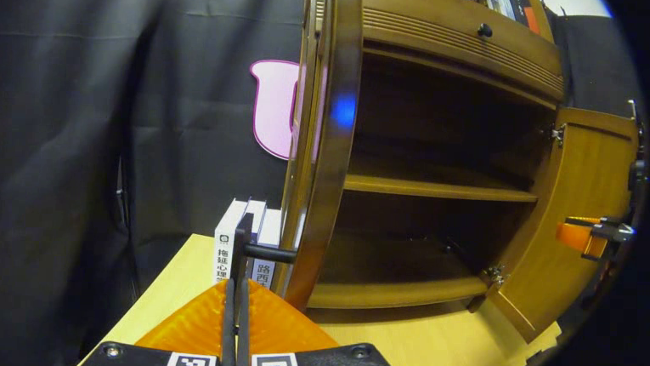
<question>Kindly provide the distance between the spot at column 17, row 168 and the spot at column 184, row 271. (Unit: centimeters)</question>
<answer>~51 centimeters.</answer>
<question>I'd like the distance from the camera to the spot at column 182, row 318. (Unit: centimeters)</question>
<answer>~9 centimeters.</answer>
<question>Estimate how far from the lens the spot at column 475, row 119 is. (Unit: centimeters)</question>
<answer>~72 centimeters.</answer>
